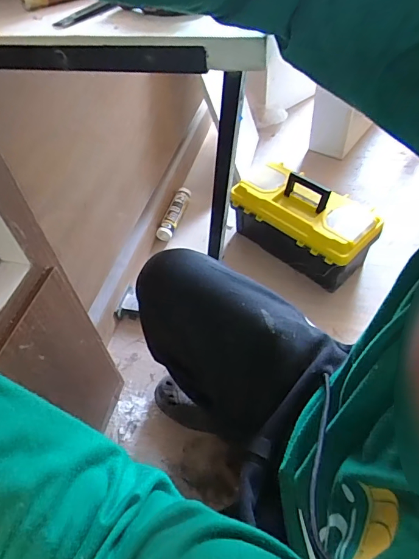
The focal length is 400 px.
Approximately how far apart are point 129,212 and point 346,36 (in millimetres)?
862

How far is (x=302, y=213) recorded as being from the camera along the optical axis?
1044mm

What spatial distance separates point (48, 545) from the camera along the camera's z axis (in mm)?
214

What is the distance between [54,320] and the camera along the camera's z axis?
2.070 feet

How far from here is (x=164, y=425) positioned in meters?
0.915

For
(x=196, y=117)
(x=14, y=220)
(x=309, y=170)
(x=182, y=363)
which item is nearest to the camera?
(x=14, y=220)

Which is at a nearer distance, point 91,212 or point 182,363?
point 182,363

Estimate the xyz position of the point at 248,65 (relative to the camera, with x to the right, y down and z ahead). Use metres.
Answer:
(0.035, -0.192, 0.358)

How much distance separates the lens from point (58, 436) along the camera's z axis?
0.834 ft

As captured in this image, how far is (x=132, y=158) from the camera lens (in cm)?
101.1

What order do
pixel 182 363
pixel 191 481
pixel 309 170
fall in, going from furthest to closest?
pixel 309 170, pixel 191 481, pixel 182 363

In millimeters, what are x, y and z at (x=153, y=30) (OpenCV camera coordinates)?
(-52, -231, 370)

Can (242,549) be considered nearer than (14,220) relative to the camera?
Yes

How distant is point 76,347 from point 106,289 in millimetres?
383

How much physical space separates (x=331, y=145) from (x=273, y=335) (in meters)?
1.122

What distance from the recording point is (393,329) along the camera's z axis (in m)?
0.288

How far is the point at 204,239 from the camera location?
4.157 feet

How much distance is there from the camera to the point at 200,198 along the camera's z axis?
1.405m

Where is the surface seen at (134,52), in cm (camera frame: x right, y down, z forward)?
(-7.1, -21.5, 37.7)

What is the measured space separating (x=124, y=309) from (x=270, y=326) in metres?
0.628

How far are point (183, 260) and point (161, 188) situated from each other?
0.736 m

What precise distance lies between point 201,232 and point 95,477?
105.9 centimetres

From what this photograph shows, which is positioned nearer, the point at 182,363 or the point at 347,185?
the point at 182,363
